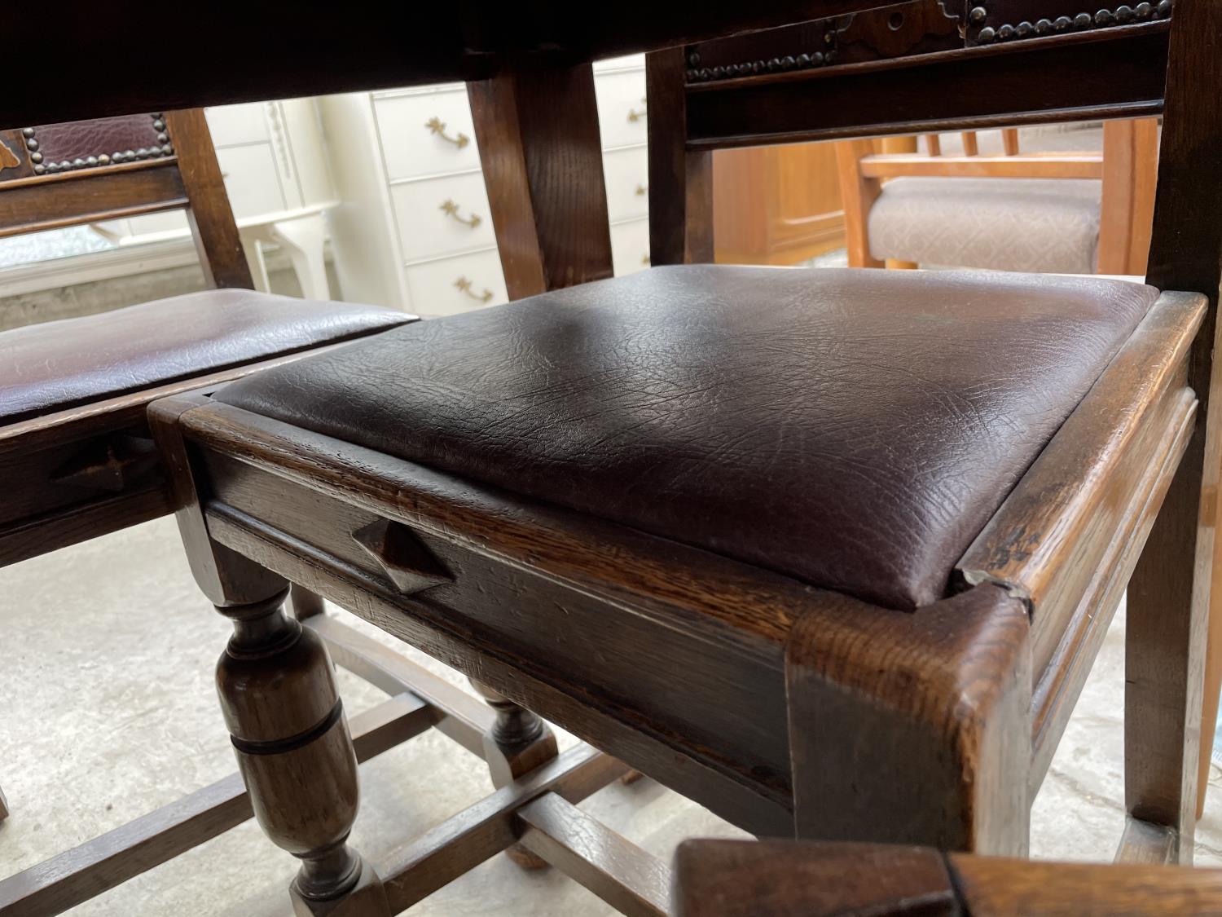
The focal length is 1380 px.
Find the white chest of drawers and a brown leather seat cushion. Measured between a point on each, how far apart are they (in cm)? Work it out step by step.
White chest of drawers: pixel (446, 195), depth: about 262.7 cm
Brown leather seat cushion: pixel (740, 406), depth: about 70.3 cm
Offset across the image: about 60.7 cm
Depth offset = 262.7 - 70.3 = 192.4 cm
Total distance = sqrt(offset across the image^2 + depth offset^2) = sqrt(60.7^2 + 192.4^2) = 201.7 cm
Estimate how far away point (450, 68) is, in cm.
107.1
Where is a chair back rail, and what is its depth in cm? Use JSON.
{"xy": [940, 90], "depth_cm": 98.3}
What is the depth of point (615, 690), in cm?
67.4
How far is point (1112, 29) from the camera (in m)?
0.884
